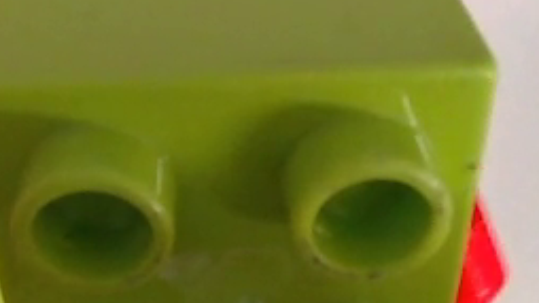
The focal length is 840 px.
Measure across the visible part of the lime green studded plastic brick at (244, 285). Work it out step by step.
Physical size ≈ 2.9 cm
Edges: (5, 295), (455, 278)
Apparent size = √((455 − 5)² + (295 − 278)²) = 450 px
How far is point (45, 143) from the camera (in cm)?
4.8
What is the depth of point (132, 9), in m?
0.053
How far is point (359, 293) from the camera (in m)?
0.055
